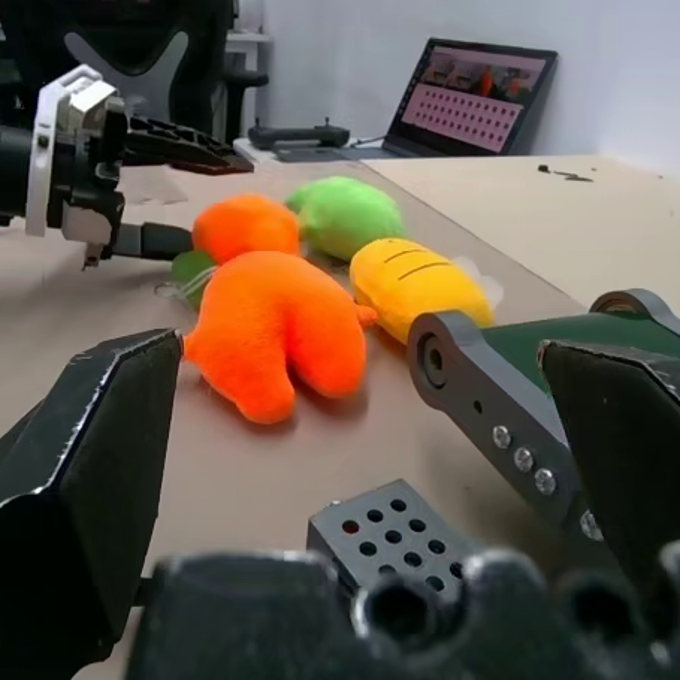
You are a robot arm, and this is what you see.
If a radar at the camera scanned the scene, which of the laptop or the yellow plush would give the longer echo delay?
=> The laptop
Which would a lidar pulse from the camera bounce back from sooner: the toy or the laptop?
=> The toy
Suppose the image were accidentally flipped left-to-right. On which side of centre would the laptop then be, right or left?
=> Left
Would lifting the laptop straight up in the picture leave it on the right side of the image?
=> Yes
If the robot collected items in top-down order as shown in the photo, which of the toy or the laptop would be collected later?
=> The toy
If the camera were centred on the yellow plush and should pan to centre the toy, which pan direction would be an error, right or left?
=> Right
